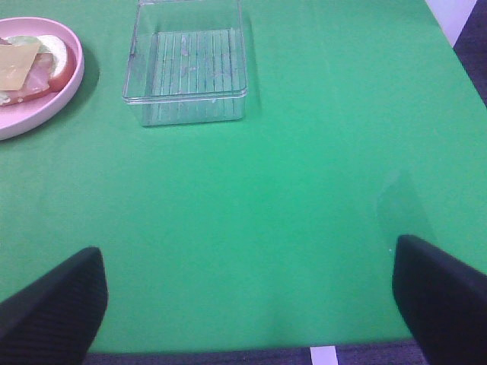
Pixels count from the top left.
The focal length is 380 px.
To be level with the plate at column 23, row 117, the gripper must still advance 0.34 m.
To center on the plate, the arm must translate left.
